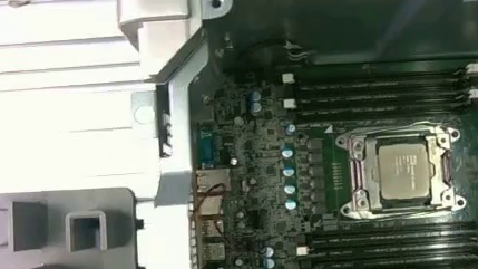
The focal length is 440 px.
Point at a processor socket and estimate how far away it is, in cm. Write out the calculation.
Position in the image: (400, 172)
Endpoints: (396, 128), (403, 215)
Apparent span = √((403 - 396)² + (215 - 128)²) = 87 px
True span ≈ 7.0 cm
Depth = focal length · true span / apparent span = 440 · 7.0 / 87 = 35.4 cm
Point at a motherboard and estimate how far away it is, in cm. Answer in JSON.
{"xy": [382, 204], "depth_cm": 35.4}
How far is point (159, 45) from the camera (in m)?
0.21
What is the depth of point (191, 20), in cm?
21.2
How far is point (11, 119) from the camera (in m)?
0.37
